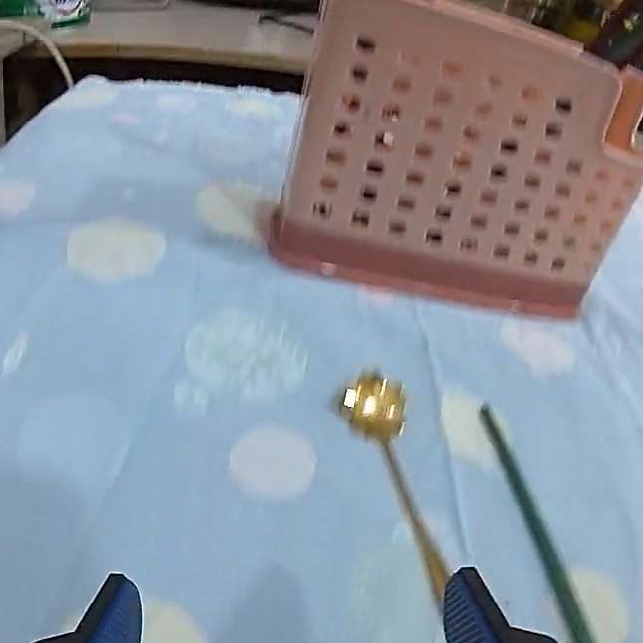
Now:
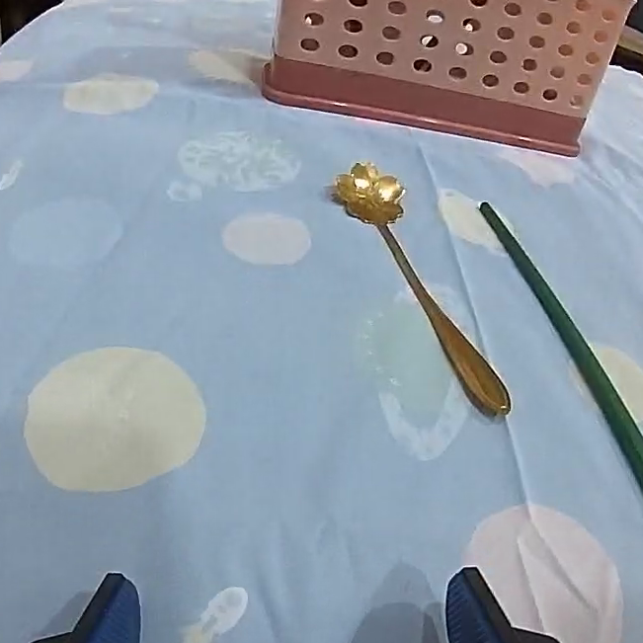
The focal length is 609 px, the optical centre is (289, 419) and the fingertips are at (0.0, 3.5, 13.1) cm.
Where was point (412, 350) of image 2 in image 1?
[405, 599]
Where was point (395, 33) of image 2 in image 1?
[410, 203]
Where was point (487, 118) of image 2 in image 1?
[493, 287]
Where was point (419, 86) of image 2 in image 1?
[428, 257]
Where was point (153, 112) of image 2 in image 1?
[160, 280]
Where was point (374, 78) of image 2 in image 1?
[384, 248]
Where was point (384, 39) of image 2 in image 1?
[398, 208]
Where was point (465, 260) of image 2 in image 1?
[462, 482]
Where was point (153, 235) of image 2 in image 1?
[161, 455]
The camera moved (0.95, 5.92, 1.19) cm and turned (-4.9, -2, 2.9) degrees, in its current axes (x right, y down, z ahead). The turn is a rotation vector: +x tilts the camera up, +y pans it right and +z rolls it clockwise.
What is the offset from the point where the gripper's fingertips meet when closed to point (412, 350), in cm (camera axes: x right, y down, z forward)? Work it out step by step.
In image 1: (405, 599)
Lens distortion: small
Corrected for the turn = (405, 599) rotated by (4.9, 2, -2.9) degrees = (432, 538)
Shift in y = 538 - 350 = 188 px
Pixels from centre = 538 - 419 = 119 px
Depth = (focal length × move down - pixels from centre × move ahead) / shift = (609 × 5.92 - 119 × 1.19) / 188 = (3605.28 - 141.61) / 188 = 3463.67 / 188 = 18.4 cm
Right of the camera = (x - centre x) × depth / focal length = (412 - 289) × 18.4 / 609 = 3.7 cm
Down from the camera = (y - centre y) × depth / focal length = (350 - 419) × 18.4 / 609 = -2.1 cm
From the fingertips = (right, down, depth) - fingertips = (3.7, -2.1, 18.4) - (0.0, 3.5, 13.1) = (3.7, -5.6, 5.3) cm
If I closed now, would that point be between the fingertips? no
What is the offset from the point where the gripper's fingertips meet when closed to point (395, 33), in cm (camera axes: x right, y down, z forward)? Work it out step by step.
In image 1: (410, 203)
Lens distortion: too large to triangulate
Depth ≈ 25.2 cm
Right of the camera ≈ 5.2 cm
Down from the camera ≈ -19.0 cm
From the fingertips = (right, down, depth) - fingertips = (5.2, -19.0, 25.2) - (0.0, 3.5, 13.1) = (5.2, -22.5, 12.1) cm
If I closed now, would that point be between the fingertips? no
